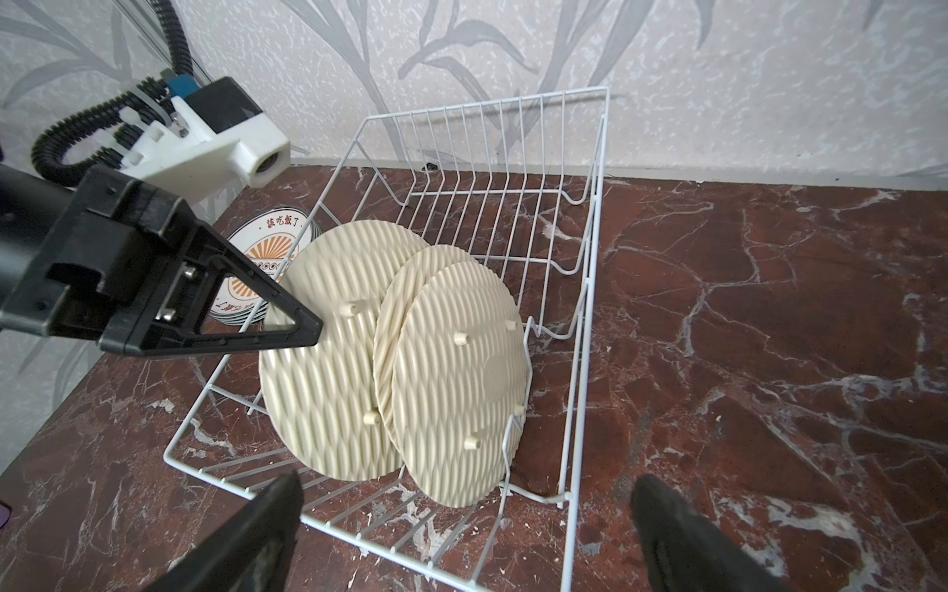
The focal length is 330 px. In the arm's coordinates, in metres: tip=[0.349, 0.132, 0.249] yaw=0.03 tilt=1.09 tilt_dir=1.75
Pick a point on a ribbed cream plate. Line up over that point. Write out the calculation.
Ribbed cream plate: at (317, 387)
Spot straight below the gripper: (540, 527)
Gap right in the image ≈ -0.111 m
Gap up in the image ≈ 0.060 m
Image right, in the arm's axes = (cos(yaw), sin(yaw)) = (cos(0.03), sin(0.03)) = (1.000, 0.030)
Image up, in the arm's axes = (-sin(yaw), cos(yaw)) = (-0.030, 1.000)
Move = gap right · image right + gap up · image up = -0.111 · (1.000, 0.030) + 0.060 · (-0.030, 1.000) = (-0.113, 0.057) m
Goal = tip + move = (0.349, 0.132) + (-0.113, 0.057) = (0.236, 0.189) m
Length of the move = √((-0.113)² + 0.057²) = 0.127 m
Lined up before moving (within 0.02 m)? 0.127 ≥ 0.02, so no
